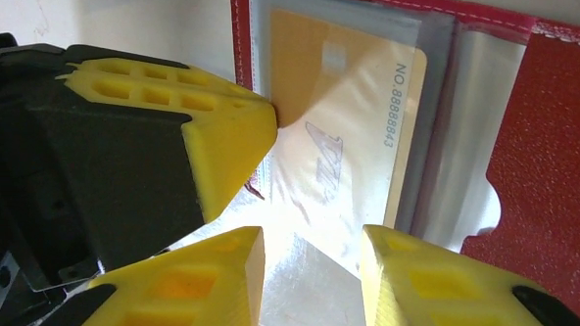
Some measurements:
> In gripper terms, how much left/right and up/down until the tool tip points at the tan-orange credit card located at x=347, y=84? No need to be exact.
I'd say 10 mm right and 27 mm up.
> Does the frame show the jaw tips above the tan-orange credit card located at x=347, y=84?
No.
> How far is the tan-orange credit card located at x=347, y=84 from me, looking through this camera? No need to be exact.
Somewhere near 112 mm.
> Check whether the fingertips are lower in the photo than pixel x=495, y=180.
Yes.
